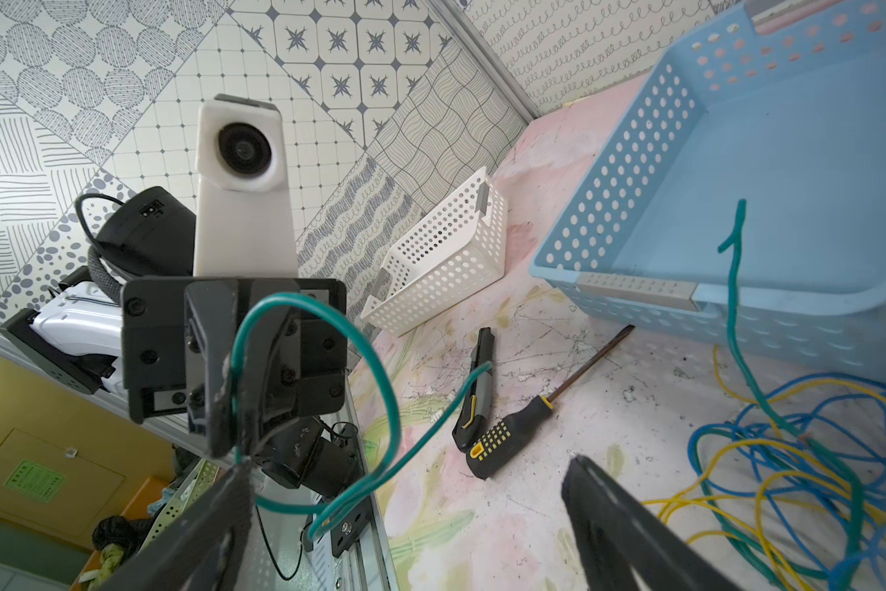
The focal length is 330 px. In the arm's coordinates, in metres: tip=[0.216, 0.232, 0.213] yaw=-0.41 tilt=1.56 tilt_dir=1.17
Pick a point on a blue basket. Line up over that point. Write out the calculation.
Blue basket: at (756, 116)
Where the gripper would land: below the image
Error right in the image ≈ 0.287 m
Error up in the image ≈ 0.291 m
Image right, in the arm's axes = (cos(yaw), sin(yaw)) = (cos(-0.41), sin(-0.41)) = (0.917, -0.399)
Image up, in the arm's axes = (-sin(yaw), cos(yaw)) = (0.399, 0.917)
Move = error right · image right + error up · image up = 0.287 · (0.917, -0.399) + 0.291 · (0.399, 0.917) = (0.379, 0.152) m
New position = tip + move = (0.216, 0.232) + (0.379, 0.152) = (0.595, 0.384) m
Length of the move = √(0.379² + 0.152²) = 0.408 m
Lined up before moving (within 0.02 m)? 0.408 ≥ 0.02, so no
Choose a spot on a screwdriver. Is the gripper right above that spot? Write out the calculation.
Screwdriver: at (512, 432)
Where the gripper would land: below the image
Error right in the image ≈ -0.047 m
Error up in the image ≈ 0.150 m
Image right, in the arm's axes = (cos(yaw), sin(yaw)) = (cos(-0.41), sin(-0.41)) = (0.917, -0.399)
Image up, in the arm's axes = (-sin(yaw), cos(yaw)) = (0.399, 0.917)
Move = error right · image right + error up · image up = -0.047 · (0.917, -0.399) + 0.150 · (0.399, 0.917) = (0.017, 0.156) m
New position = tip + move = (0.216, 0.232) + (0.017, 0.156) = (0.233, 0.388) m
Length of the move = √(0.017² + 0.156²) = 0.157 m
Lined up (within 0.02 m)? 0.157 ≥ 0.02, so no
